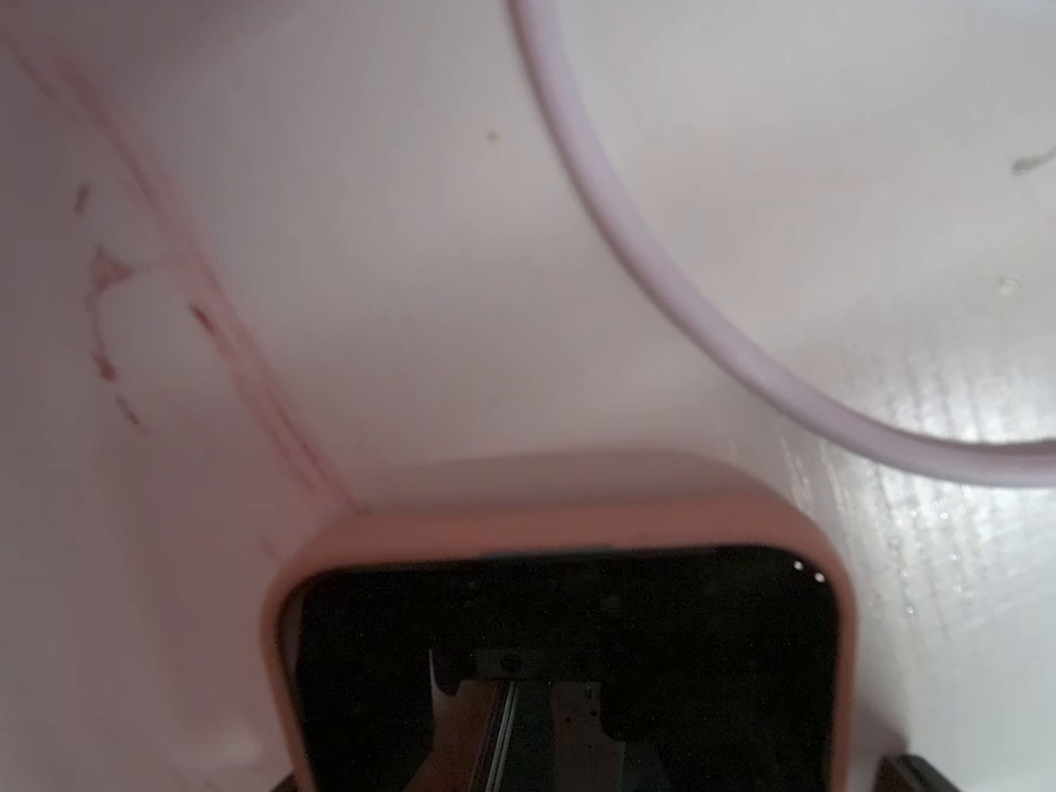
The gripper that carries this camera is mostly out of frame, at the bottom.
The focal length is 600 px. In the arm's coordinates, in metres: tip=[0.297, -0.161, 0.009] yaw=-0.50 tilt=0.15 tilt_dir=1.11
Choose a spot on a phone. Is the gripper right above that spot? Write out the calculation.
Phone: at (564, 685)
Going straight down, the gripper lands at: (608, 788)
Error right in the image ≈ -0.006 m
Error up in the image ≈ 0.028 m
Image right, in the arm's axes = (cos(yaw), sin(yaw)) = (cos(-0.50), sin(-0.50)) = (0.878, -0.479)
Image up, in the arm's axes = (-sin(yaw), cos(yaw)) = (0.479, 0.878)
Move = error right × image right + error up × image up = -0.006 × (0.878, -0.479) + 0.028 × (0.479, 0.878) = (0.008, 0.027) m
Goal = tip + move = (0.297, -0.161) + (0.008, 0.027) = (0.305, -0.134) m
Length of the move = √(0.008² + 0.027²) = 0.028 m
Lined up (within 0.02 m)? 0.028 ≥ 0.02, so no
